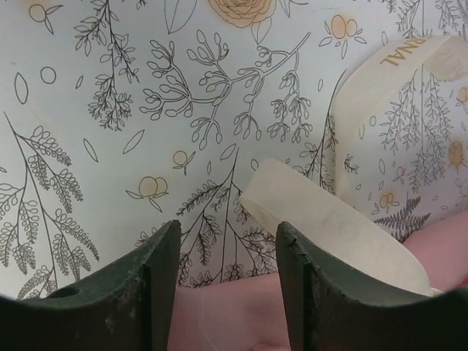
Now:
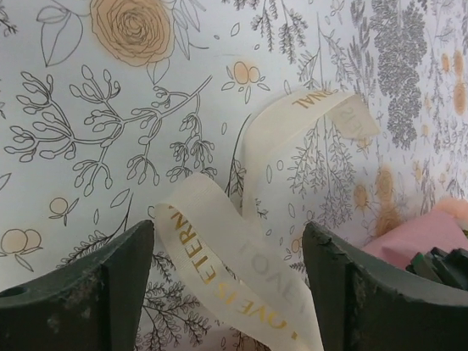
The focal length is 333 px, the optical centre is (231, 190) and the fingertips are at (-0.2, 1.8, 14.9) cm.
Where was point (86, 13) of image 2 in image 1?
out of view
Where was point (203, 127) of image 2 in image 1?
[301, 84]
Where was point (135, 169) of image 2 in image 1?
[240, 125]
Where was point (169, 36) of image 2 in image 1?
out of view
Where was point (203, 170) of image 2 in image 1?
[299, 126]
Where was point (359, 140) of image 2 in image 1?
[459, 93]
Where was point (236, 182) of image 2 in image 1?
[329, 138]
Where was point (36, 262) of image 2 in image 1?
[164, 205]
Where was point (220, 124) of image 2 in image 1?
[317, 80]
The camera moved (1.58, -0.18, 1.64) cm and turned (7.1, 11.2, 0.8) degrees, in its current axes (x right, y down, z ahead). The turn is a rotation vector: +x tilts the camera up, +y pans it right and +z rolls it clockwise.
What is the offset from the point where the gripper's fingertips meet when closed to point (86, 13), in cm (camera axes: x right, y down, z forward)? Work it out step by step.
Match in image 1: out of view, so can't triangulate
Depth by eye ≈ 14.1 cm
Right of the camera = (x - centre x) * depth / focal length = (86 - 231) * 14.1 / 333 = -6.1 cm
Down from the camera = (y - centre y) * depth / focal length = (13 - 190) * 14.1 / 333 = -7.5 cm
Offset = (right, down, depth) - fingertips = (-6.1, -7.5, 14.1) - (-0.2, 1.8, 14.9) = (-5.9, -9.3, -0.8) cm
Is that point where the fingertips would close? no
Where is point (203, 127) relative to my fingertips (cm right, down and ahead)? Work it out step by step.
Match in image 1: (301, 84)
Lens distortion: small
Without the rotation = (301, 84) rotated by (-7.1, -11.2, -0.8) degrees = (233, 129)
Parallax in x = 233 - 203 = 30 px
Pixels from centre = 233 - 231 = 2 px
Depth = (focal length * move right - pixels from centre * move ahead) / parallax = (333 * 1.58 - 2 * 1.64) / 30 = (526.14 - 3.28) / 30 = 522.86 / 30 = 17.4 cm
Right of the camera = (x - centre x) * depth / focal length = (203 - 231) * 17.4 / 333 = -1.5 cm
Down from the camera = (y - centre y) * depth / focal length = (127 - 190) * 17.4 / 333 = -3.3 cm
Offset = (right, down, depth) - fingertips = (-1.5, -3.3, 17.4) - (-0.2, 1.8, 14.9) = (-1.3, -5.1, 2.5) cm
Is that point where the fingertips would close? no
